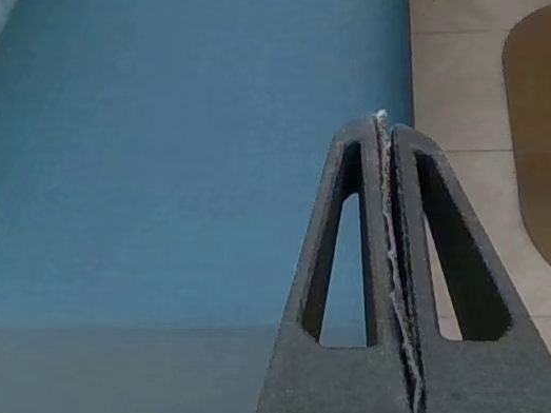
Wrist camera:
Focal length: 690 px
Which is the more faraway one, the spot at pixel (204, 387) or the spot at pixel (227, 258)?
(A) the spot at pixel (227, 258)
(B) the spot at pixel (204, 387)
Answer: B
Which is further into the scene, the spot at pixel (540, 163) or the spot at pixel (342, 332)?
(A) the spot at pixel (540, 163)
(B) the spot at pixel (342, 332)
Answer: A
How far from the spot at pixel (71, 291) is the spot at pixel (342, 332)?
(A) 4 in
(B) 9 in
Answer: B
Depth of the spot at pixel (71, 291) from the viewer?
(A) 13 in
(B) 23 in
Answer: B
